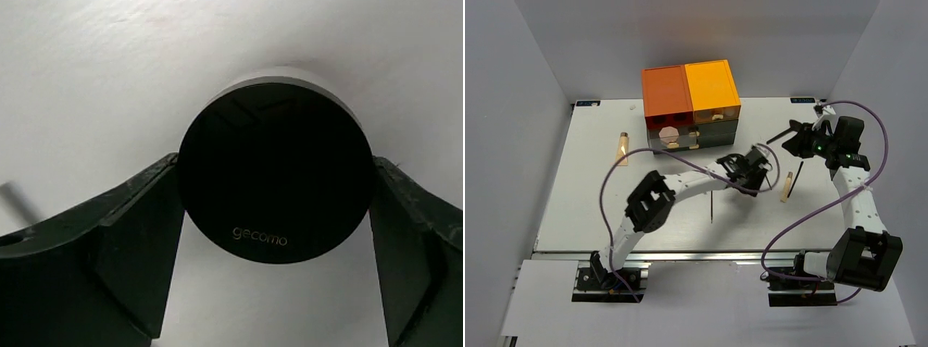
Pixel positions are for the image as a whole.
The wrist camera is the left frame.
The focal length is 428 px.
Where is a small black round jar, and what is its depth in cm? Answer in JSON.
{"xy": [276, 141], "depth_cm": 12.8}
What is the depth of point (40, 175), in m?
0.188
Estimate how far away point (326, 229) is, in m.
0.136
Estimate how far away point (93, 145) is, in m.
0.186
